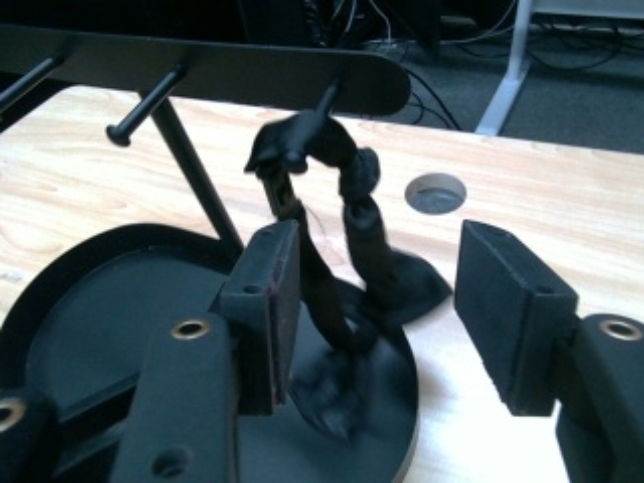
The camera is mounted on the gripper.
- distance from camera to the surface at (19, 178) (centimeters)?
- The camera is 49.0 cm from the surface at (19, 178).
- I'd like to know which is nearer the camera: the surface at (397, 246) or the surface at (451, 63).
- Should be the surface at (397, 246).
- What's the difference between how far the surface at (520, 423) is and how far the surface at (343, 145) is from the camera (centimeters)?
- 8.4 cm more distance.
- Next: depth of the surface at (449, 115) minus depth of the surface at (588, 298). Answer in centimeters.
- The gap is 116.0 cm.
